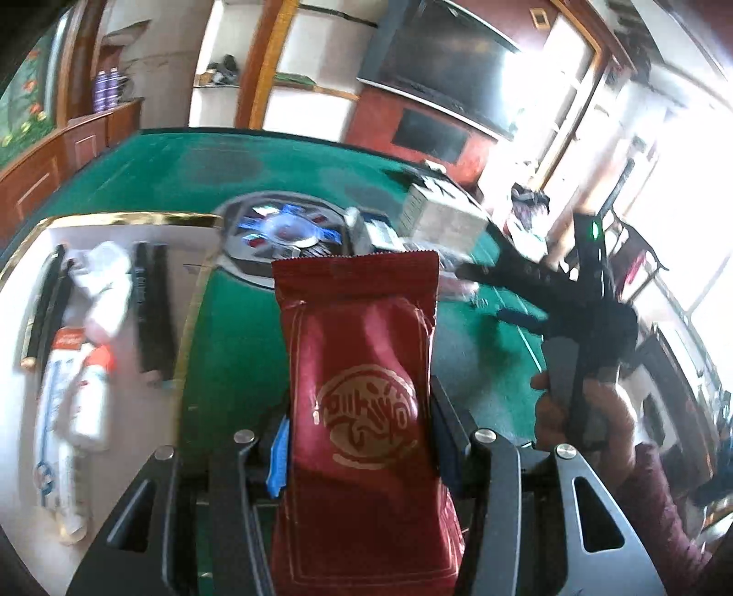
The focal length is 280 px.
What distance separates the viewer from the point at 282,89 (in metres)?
1.116

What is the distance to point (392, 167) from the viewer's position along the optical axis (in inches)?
22.90

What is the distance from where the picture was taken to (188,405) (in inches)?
5.52

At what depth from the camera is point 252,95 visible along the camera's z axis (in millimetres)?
1040

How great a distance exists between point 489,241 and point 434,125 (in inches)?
56.77

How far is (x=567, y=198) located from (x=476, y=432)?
2835 mm

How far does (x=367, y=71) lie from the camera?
1.055m

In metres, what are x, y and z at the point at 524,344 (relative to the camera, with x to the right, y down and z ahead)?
(0.186, 0.043, 0.289)

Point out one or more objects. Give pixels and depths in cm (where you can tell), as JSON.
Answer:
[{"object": "green felt table", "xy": [233, 321], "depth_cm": 19.3}, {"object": "red foil pouch", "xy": [360, 367], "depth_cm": 10.0}, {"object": "gold-rimmed white tray", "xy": [31, 284]}]

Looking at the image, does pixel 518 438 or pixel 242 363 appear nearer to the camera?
pixel 242 363

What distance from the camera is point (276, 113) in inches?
47.63

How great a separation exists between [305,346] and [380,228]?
0.633 ft

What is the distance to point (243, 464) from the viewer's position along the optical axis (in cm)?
6.4

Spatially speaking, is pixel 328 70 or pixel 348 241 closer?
pixel 348 241

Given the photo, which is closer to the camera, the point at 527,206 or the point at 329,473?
the point at 329,473

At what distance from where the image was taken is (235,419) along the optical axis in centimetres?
14.7

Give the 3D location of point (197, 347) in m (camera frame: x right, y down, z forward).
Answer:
(-0.115, 0.027, 0.168)

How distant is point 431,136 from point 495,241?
1.438 m
